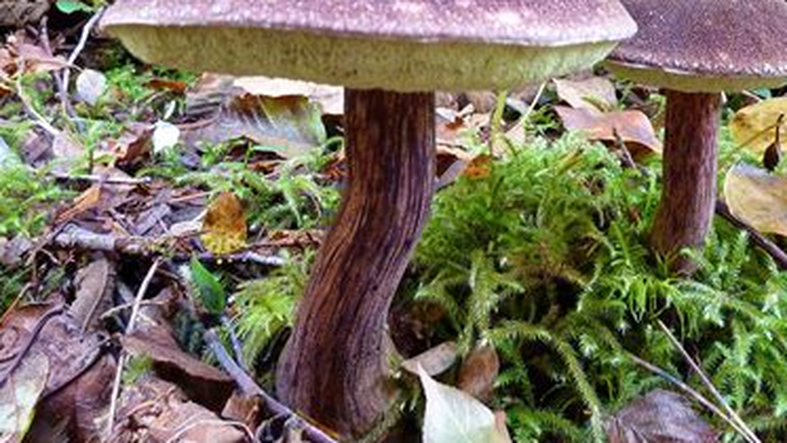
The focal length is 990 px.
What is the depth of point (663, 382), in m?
0.240
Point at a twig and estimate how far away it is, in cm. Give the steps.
Position in the image: (169, 241)
Edges: (47, 241), (319, 243)
Size in the image = sqrt((319 - 47)^2 + (243 - 241)^2) = 272 px
Physical size: about 7.4 cm
Depth = focal length * physical size / size in the image = 990 * 7.4 / 272 = 26.9 cm
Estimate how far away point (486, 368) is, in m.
0.237
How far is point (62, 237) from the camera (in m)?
0.272
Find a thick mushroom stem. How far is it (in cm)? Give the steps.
Position in the image: (361, 264)
Edges: (323, 425), (404, 95)
Size in the image = sqrt((404 - 323)^2 + (425 - 95)^2) = 340 px
Physical size: about 7.7 cm
Depth = focal length * physical size / size in the image = 990 * 7.7 / 340 = 22.4 cm
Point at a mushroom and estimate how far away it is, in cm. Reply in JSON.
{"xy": [387, 53], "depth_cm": 17.2}
